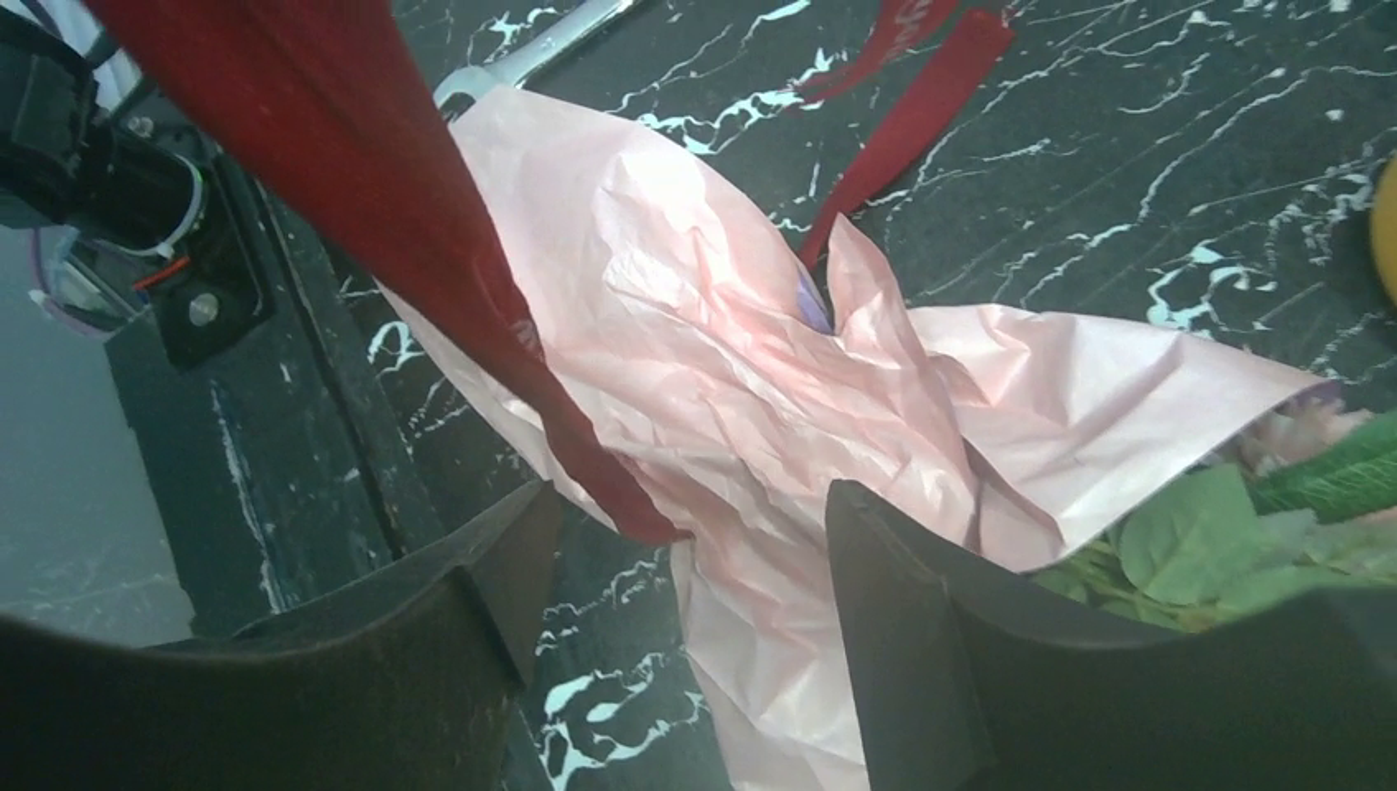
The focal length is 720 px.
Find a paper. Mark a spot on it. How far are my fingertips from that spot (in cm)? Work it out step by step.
Where the fingertips would meet: at (661, 487), depth ≈ 14.9 cm
Paper: at (1010, 411), depth ≈ 24.6 cm
Ahead = object depth - fingertip depth = 24.6 - 14.9 = 9.7 cm
Right of the fingertips ≈ 11.5 cm
Down from the fingertips ≈ -1.5 cm
Total distance = sqrt(ahead^2 + right^2 + down^2) = sqrt(9.7^2 + 11.5^2 + (-1.5)^2) = 15.1 cm
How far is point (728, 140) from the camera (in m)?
0.35
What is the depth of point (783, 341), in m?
0.26
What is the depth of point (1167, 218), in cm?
28.5
